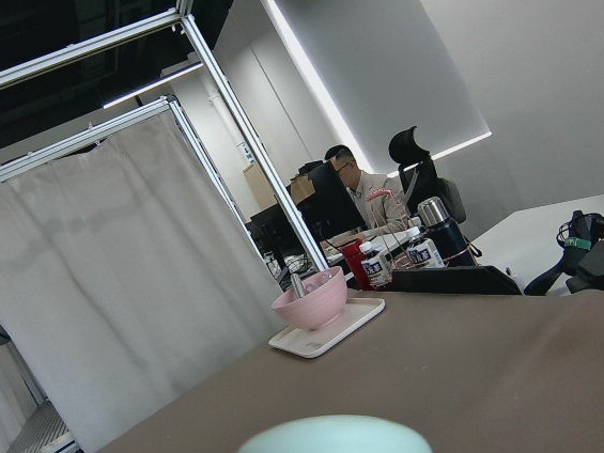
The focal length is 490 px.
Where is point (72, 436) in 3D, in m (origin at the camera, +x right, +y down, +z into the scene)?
(-0.820, 0.750, 1.760)

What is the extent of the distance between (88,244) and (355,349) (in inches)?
49.88

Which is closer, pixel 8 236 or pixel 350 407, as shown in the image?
pixel 350 407

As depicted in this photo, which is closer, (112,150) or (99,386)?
(99,386)

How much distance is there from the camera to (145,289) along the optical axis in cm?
187.1

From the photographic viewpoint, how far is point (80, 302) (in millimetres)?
1795

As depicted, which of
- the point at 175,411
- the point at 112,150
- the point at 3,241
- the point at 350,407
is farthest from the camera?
the point at 112,150

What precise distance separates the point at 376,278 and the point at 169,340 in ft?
3.158

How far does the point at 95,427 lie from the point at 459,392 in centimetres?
154.7

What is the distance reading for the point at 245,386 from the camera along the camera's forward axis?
42.69 inches

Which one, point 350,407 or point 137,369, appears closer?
point 350,407

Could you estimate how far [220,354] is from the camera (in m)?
1.916

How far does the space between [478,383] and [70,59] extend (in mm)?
1240

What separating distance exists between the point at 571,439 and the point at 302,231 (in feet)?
3.350

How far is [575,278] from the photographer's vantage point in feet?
2.391

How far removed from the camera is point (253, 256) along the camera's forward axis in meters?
2.013

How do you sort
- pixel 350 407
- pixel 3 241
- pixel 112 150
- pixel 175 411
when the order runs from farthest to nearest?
pixel 112 150
pixel 3 241
pixel 175 411
pixel 350 407

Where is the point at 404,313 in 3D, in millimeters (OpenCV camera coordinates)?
(205, 174, 995)

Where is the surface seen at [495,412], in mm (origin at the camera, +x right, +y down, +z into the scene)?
(212, 205, 549)

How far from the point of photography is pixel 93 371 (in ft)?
5.810

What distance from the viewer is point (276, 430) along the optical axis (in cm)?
13.2

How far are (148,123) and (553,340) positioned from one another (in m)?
1.732

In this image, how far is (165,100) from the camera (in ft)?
6.571
